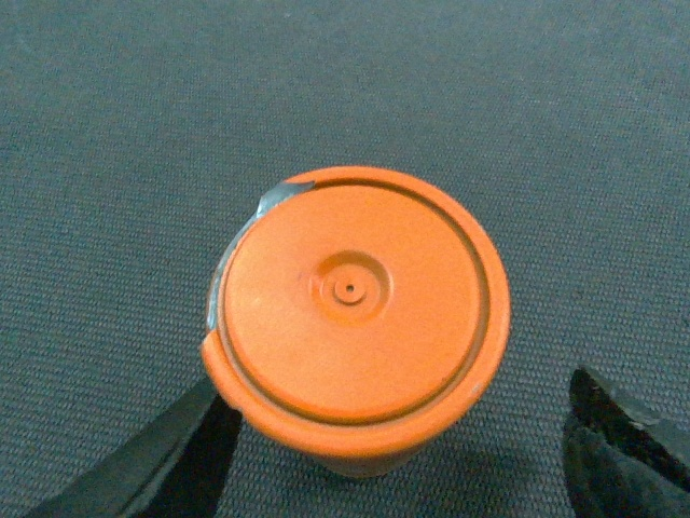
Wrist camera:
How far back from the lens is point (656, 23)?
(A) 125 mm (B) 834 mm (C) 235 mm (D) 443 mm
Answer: C
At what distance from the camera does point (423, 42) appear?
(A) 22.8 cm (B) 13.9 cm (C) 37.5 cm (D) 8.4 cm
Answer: A
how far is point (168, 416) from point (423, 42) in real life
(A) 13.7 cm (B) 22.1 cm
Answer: B
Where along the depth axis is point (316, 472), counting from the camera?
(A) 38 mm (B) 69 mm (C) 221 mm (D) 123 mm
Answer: D
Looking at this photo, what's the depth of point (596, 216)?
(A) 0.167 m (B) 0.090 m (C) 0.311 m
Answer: A
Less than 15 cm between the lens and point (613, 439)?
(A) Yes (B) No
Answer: A
